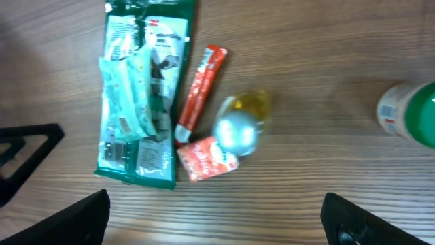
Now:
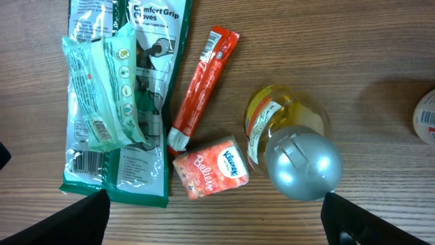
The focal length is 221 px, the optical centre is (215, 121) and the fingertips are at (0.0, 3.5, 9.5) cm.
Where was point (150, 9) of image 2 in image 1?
[161, 35]
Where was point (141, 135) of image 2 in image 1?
[153, 128]
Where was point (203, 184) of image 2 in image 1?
[201, 169]
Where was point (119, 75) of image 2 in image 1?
[137, 83]
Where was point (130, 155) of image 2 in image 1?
[146, 146]
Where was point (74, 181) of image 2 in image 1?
[105, 167]
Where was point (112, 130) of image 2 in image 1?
[132, 125]
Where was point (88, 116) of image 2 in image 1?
[115, 114]
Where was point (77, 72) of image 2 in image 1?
[108, 82]
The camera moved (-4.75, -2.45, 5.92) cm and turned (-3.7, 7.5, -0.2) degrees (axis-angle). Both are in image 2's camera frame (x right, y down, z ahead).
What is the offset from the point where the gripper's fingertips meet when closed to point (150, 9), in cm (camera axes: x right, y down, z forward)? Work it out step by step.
Same point in image 1: (161, 35)
Lens distortion: small
Without the rotation = (161, 35) rotated by (3.7, -7.5, 0.2) degrees = (127, 14)
Shift in x = 127 − 150 = -23 px
Pixels from centre = 127 − 215 = -88 px
Depth = (focal length × move right − pixels from centre × move ahead) ÷ shift = (221 × (-4.75) − (-88) × 5.92) ÷ (-23) = (-1049.75 − (-520.96)) ÷ (-23) = -528.79 ÷ (-23) = 23.0 cm
Right of the camera = (x − centre x) × depth ÷ focal length = (150 − 215) × 23.0 ÷ 221 = -6.8 cm
Down from the camera = (y − centre y) × depth ÷ focal length = (9 − 121) × 23.0 ÷ 221 = -11.7 cm
Offset = (right, down, depth) − fingertips = (-6.8, -11.7, 23.0) − (0.0, 3.5, 9.5) = (-6.8, -15.2, 13.5) cm
Is that point where the fingertips would close? no
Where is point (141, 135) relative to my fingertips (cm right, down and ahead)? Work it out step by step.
Same point in image 1: (153, 128)
Lens distortion: small
Without the rotation = (153, 128) rotated by (3.7, -7.5, 0.2) degrees = (120, 113)
Shift in y = 113 − 135 = -22 px
Pixels from centre = 113 − 121 = -8 px
Depth = (focal length × move down − pixels from centre × move ahead) ÷ shift = (221 × (-2.45) − (-8) × 5.92) ÷ (-22) = (-541.45 − (-47.36)) ÷ (-22) = -494.09 ÷ (-22) = 22.5 cm
Right of the camera = (x − centre x) × depth ÷ focal length = (141 − 215) × 22.5 ÷ 221 = -7.5 cm
Down from the camera = (y − centre y) × depth ÷ focal length = (135 − 121) × 22.5 ÷ 221 = 1.4 cm
Offset = (right, down, depth) − fingertips = (-7.5, 1.4, 22.5) − (0.0, 3.5, 9.5) = (-7.5, -2.1, 13.0) cm
Is that point where the fingertips would close? no
